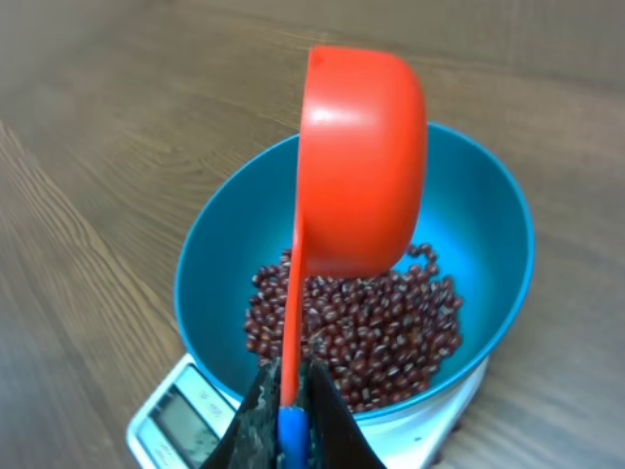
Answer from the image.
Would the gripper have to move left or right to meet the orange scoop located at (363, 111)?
right
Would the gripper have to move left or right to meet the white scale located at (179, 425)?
left
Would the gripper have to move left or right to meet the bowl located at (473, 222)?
right
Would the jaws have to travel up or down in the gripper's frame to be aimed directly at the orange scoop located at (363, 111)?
up
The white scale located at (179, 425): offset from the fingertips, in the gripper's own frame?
3.0 inches to the left; 5.6 inches down; 4.4 inches forward
